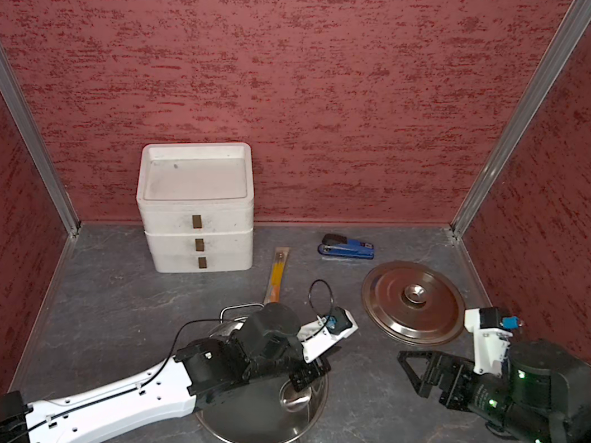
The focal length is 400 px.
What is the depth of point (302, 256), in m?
1.161
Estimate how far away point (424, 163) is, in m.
1.101
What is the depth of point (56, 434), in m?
0.420
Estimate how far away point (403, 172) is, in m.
1.120
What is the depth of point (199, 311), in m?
1.043
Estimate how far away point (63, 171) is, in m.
1.128
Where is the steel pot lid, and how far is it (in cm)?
(414, 303), 103.8 cm
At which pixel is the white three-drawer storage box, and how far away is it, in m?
(195, 201), 0.931 m
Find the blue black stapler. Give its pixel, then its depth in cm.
(339, 246), 114.9 cm
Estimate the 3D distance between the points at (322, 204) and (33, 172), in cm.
80.5
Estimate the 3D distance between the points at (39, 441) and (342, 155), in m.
0.934
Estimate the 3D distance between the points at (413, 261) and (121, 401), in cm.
94.1
